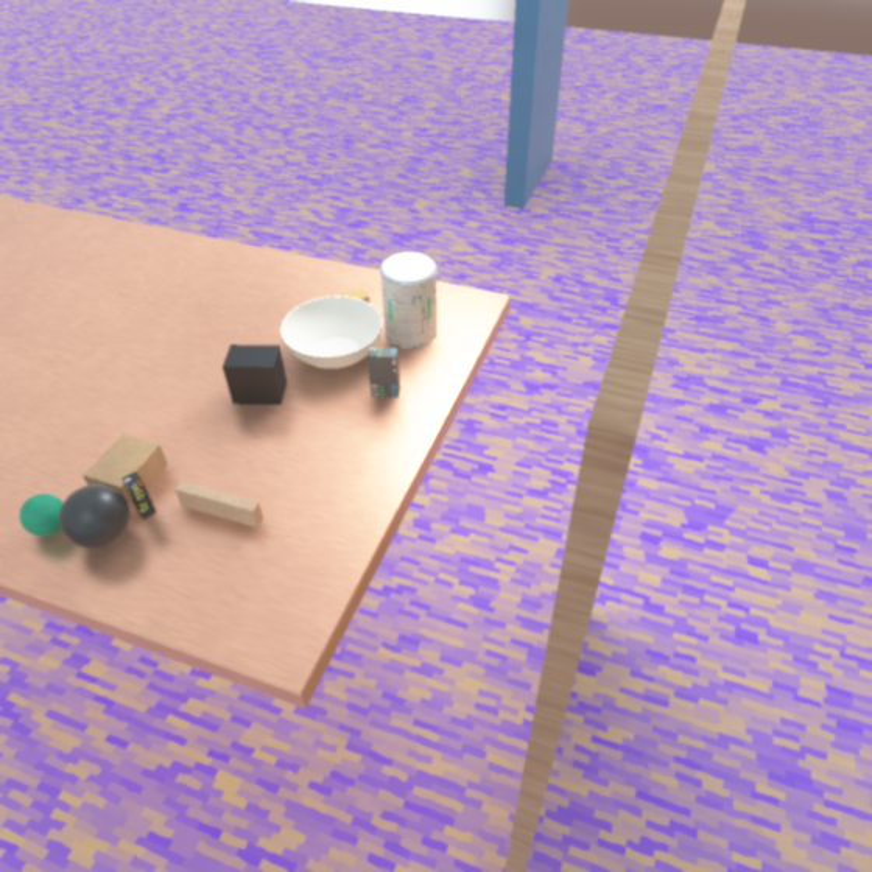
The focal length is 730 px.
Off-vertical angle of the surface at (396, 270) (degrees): 89
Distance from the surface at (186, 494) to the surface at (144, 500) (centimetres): 4.3
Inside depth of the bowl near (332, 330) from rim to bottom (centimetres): 4.6
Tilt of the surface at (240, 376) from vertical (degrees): 0
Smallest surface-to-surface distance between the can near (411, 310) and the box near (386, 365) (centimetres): 7.8
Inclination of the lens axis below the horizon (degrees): 45
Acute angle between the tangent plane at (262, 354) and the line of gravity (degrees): 90
